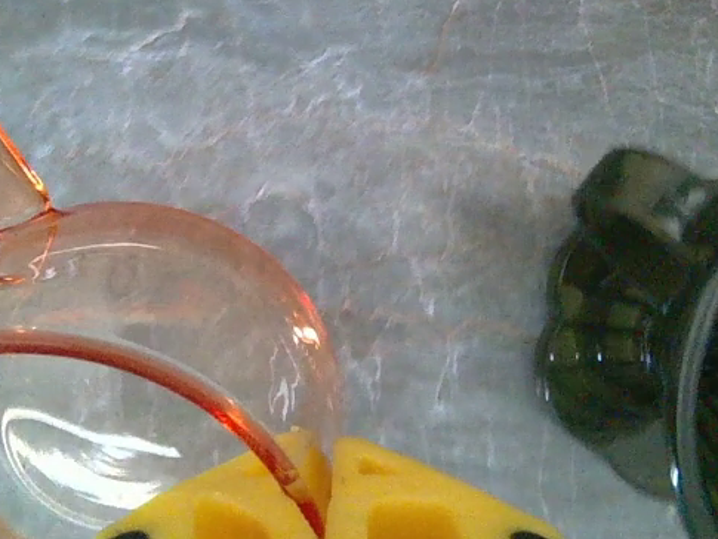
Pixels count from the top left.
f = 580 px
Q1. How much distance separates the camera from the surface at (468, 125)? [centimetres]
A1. 18.1 cm

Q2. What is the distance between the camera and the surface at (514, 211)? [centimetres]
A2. 18.4 cm

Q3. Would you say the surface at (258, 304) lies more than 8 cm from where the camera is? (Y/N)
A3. Y

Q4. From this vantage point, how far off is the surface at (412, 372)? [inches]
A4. 7.3 in

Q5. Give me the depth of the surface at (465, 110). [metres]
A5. 0.181 m

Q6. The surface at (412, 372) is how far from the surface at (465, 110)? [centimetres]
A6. 8.4 cm

